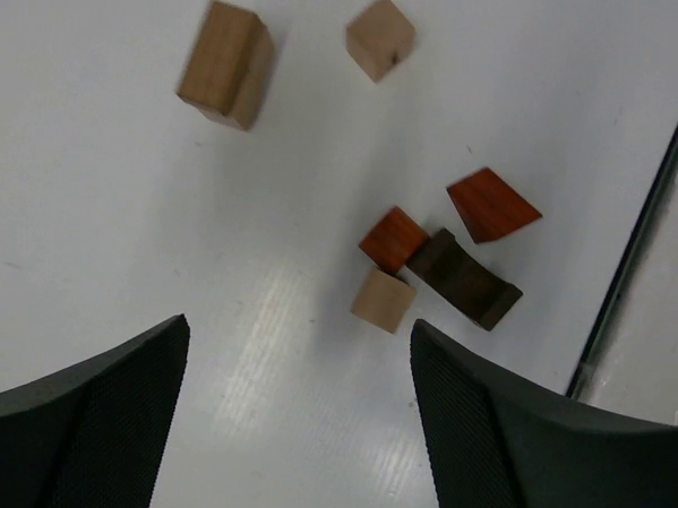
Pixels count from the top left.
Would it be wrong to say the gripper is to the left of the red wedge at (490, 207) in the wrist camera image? no
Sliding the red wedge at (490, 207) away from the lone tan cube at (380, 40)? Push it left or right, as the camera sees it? right
